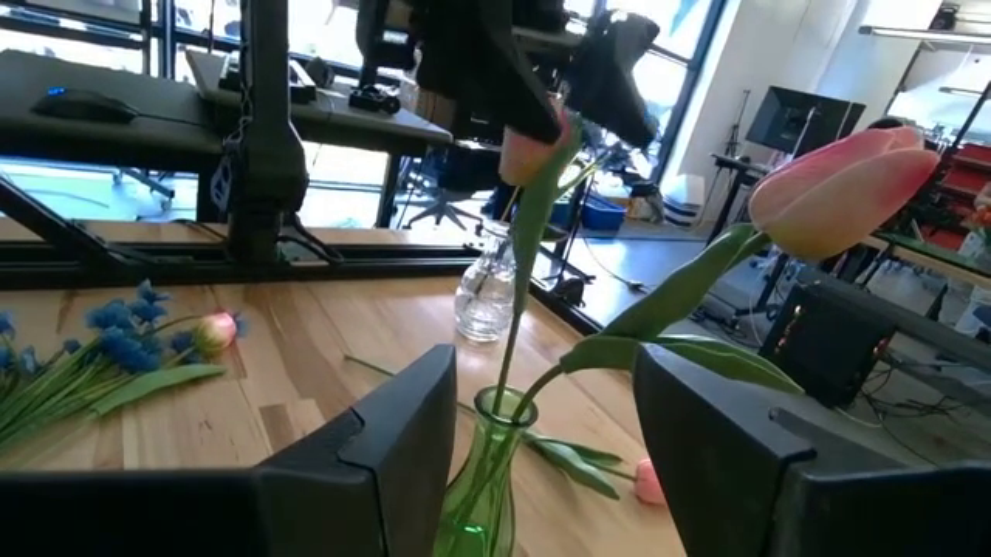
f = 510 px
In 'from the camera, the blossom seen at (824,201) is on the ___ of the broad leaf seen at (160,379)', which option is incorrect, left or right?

left

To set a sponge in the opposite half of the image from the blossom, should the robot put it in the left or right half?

left

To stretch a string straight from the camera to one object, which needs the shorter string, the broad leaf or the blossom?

the blossom

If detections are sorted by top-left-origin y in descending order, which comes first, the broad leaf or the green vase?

the green vase

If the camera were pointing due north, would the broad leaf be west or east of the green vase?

west

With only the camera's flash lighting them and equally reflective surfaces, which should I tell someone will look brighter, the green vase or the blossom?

the blossom

